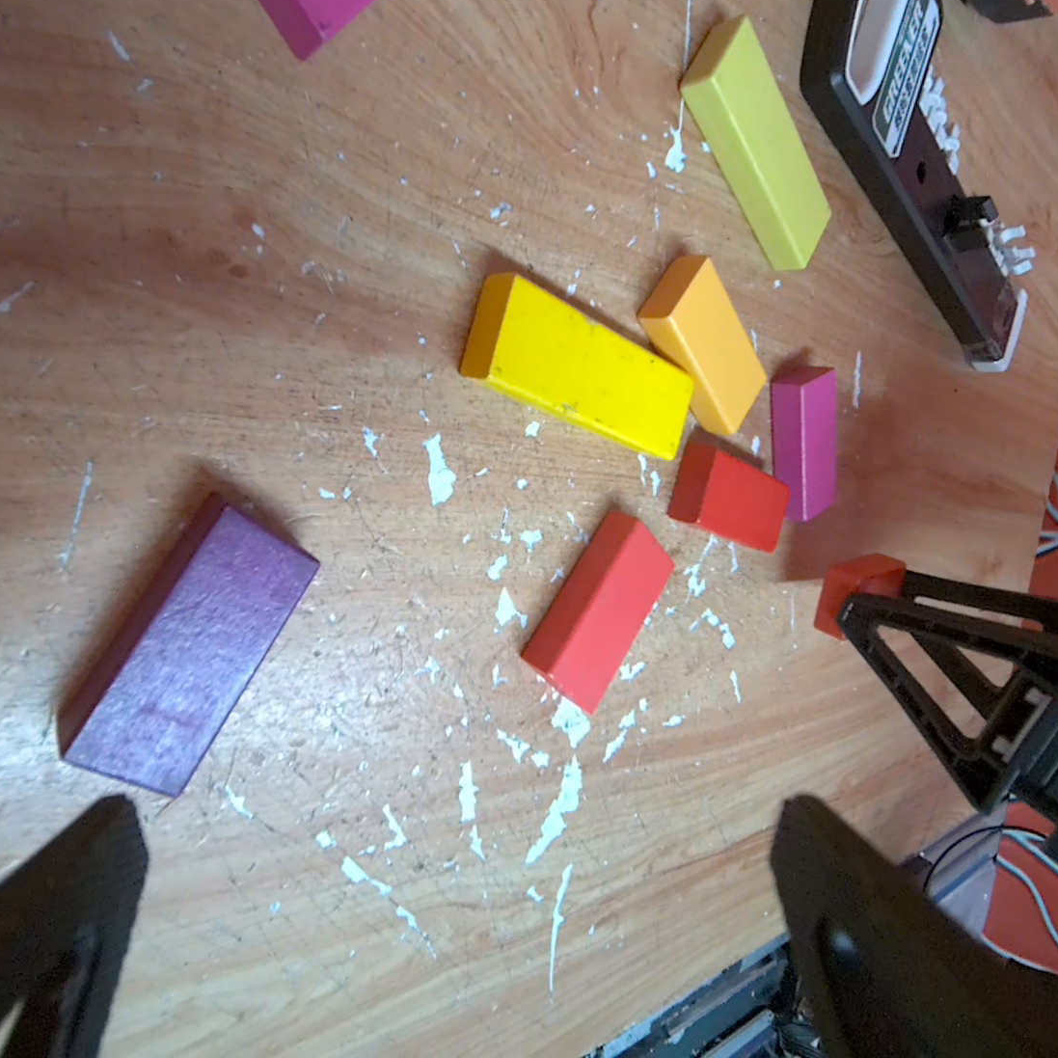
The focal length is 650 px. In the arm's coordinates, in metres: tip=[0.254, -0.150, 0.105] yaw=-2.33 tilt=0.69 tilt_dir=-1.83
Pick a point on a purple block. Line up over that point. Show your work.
Purple block: at (191, 648)
Where the gripper would land: (272, 645)
Error right in the image ~ -0.018 m
Error up in the image ~ 0.003 m
Image right, in the arm's axes = (cos(yaw), sin(yaw)) = (cos(-2.33), sin(-2.33)) = (-0.688, -0.725)
Image up, in the arm's axes = (-sin(yaw), cos(yaw)) = (0.725, -0.688)
Move = error right * image right + error up * image up = -0.018 * (-0.688, -0.725) + 0.003 * (0.725, -0.688) = (0.015, 0.011) m
Target = tip + move = (0.254, -0.150) + (0.015, 0.011) = (0.269, -0.139) m
Length of the move = sqrt(0.015**2 + 0.011**2) = 0.019 m
Already lined up (within 0.02 m)? 0.019 < 0.02, so yes
